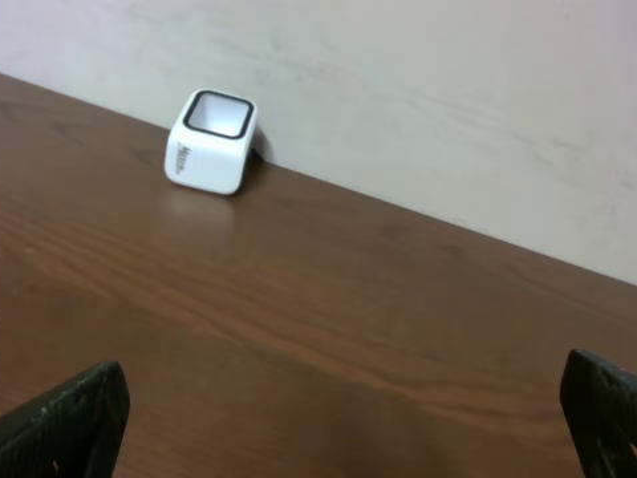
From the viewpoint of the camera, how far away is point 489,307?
452 mm

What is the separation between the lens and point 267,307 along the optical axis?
1.204 ft

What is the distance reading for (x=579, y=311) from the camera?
1.616 ft

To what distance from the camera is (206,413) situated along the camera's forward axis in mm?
270

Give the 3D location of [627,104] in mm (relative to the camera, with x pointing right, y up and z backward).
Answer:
(373, 163, -499)

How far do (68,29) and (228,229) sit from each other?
418 mm

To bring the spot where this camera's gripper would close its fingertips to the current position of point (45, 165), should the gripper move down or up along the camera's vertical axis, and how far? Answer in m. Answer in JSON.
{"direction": "up", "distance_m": 0.114}

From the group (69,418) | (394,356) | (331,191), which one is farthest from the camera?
(331,191)

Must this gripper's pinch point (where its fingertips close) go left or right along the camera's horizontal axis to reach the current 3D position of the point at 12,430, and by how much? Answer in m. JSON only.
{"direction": "left", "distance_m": 0.050}

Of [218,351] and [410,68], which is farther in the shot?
[410,68]

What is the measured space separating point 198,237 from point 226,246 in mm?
29

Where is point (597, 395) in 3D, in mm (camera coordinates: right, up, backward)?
(55, -31, -81)

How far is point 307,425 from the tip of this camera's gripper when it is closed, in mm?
204

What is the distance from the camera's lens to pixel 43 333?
0.291m

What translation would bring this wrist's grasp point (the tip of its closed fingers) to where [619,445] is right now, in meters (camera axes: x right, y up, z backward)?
(0.054, -0.006, 0.014)

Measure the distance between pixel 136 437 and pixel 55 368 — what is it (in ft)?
0.239

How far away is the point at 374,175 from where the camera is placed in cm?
61.0

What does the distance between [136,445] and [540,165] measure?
1.787ft

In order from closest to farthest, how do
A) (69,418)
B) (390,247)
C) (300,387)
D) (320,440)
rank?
(69,418) → (320,440) → (300,387) → (390,247)

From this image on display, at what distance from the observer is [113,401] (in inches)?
3.60

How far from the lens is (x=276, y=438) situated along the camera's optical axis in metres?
0.266

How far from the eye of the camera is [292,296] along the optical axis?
1.272 feet

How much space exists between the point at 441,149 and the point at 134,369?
17.87 inches

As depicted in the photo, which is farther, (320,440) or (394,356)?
(394,356)

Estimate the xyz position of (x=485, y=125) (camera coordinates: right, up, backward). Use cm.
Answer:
(21.6, 14.7, -54.6)

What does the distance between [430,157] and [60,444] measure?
0.563 m

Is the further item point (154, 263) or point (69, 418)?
point (154, 263)
